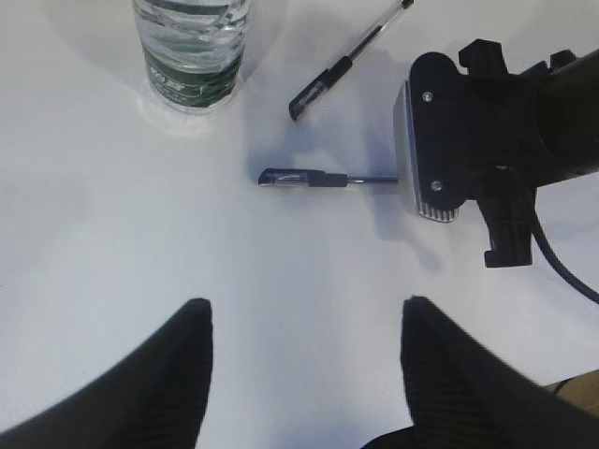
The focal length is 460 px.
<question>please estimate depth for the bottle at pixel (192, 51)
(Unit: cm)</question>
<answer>24.2 cm.</answer>
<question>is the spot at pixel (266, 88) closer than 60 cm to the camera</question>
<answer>Yes.</answer>
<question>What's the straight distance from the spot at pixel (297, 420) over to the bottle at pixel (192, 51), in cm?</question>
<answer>25.1 cm.</answer>
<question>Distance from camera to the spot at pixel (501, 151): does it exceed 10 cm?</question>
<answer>Yes.</answer>
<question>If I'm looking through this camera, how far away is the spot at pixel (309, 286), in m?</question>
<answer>0.340 m.</answer>
